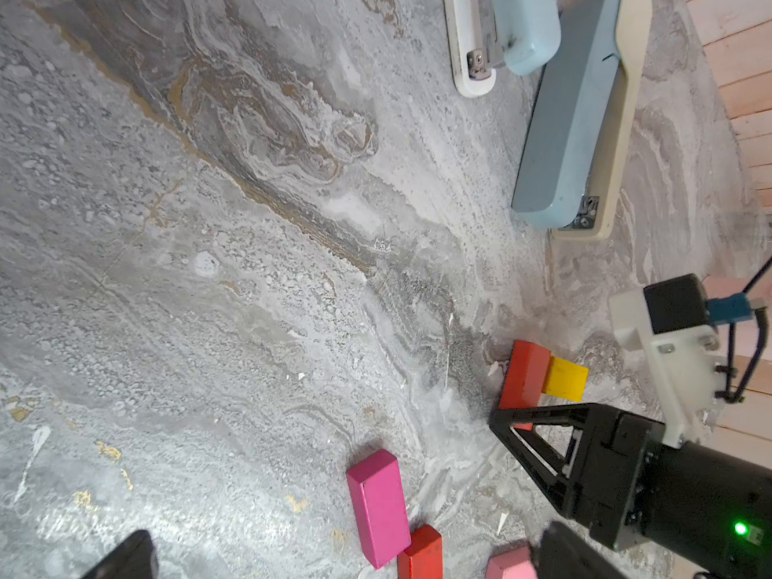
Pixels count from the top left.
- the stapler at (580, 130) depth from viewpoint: 24 centimeters
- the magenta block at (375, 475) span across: 3 centimeters
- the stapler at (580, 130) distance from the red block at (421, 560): 27 centimeters
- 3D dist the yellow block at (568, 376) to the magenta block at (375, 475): 19 centimeters
